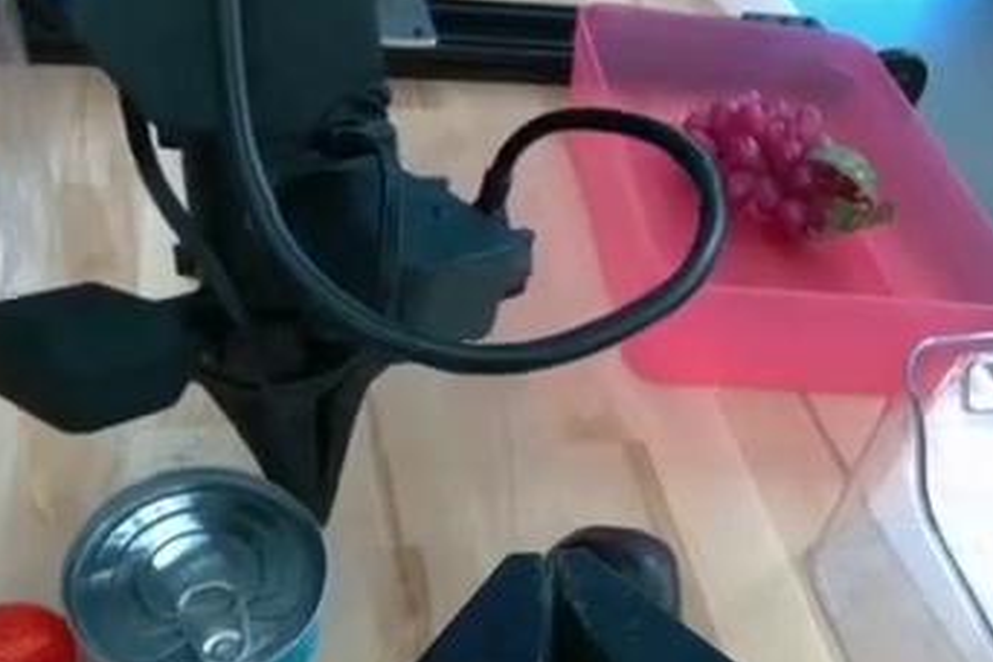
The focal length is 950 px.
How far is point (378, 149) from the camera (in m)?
0.27
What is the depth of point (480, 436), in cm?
41.3
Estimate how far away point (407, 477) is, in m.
0.39
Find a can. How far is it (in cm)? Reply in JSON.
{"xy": [198, 593], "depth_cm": 31.1}
